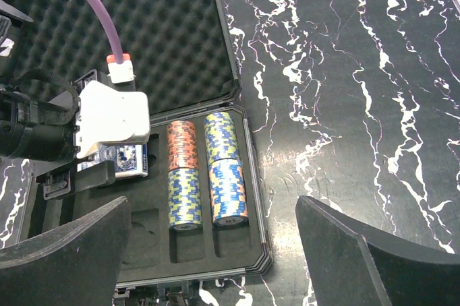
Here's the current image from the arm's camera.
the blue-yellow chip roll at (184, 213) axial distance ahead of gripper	8.5 centimeters
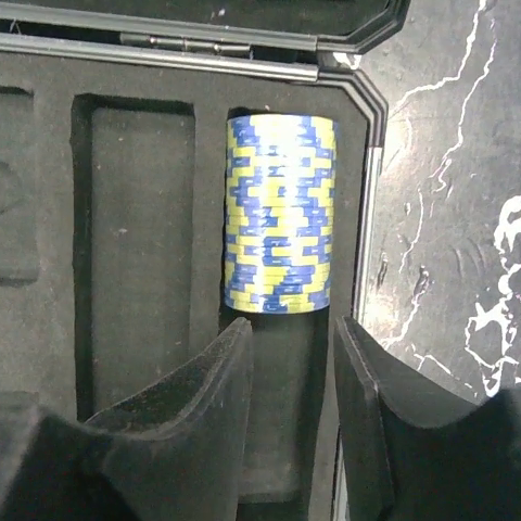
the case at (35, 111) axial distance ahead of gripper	5.9 centimeters
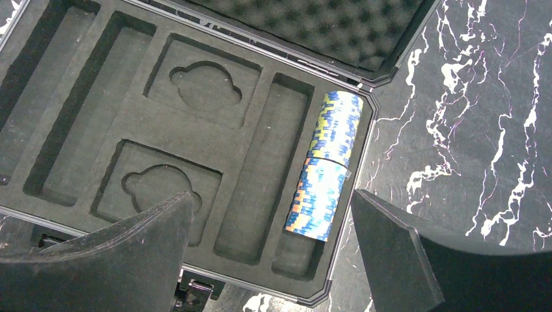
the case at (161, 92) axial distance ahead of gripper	13.2 centimeters
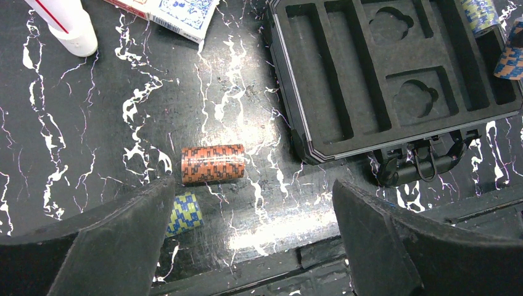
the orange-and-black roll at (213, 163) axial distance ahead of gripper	9.0 centimeters
